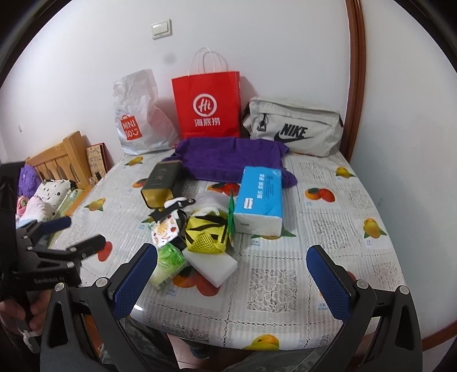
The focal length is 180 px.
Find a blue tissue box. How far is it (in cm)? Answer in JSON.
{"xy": [257, 213], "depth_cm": 30.0}
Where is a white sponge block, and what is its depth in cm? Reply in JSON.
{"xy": [216, 267], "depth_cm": 25.2}
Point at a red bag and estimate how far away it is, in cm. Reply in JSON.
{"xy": [208, 102], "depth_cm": 55.2}
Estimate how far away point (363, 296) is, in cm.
5.2
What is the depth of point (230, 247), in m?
0.31
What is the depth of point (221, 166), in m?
0.51
